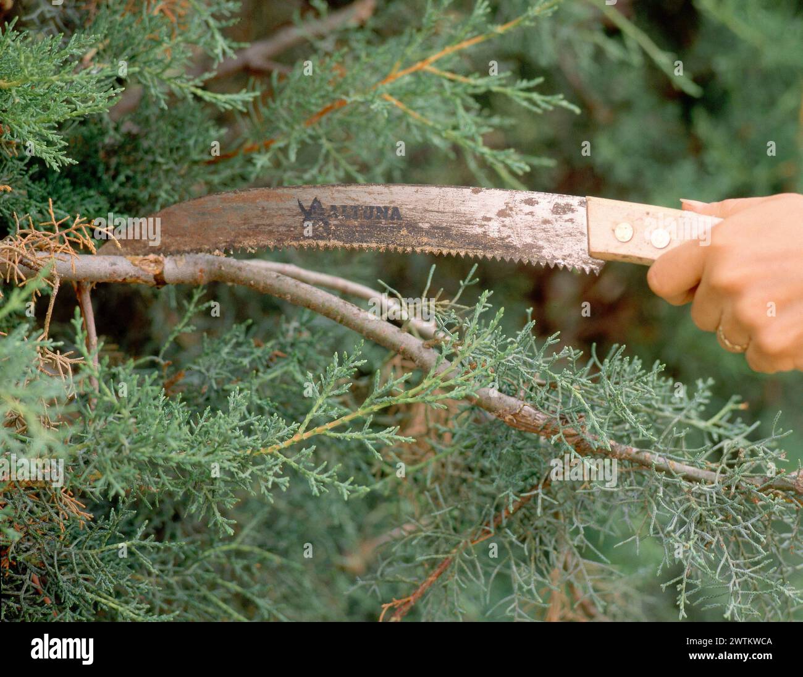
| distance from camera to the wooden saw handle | 23 inches |
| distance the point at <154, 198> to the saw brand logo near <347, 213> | 5 inches |
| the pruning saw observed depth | 23 inches |
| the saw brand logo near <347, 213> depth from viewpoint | 23 inches |
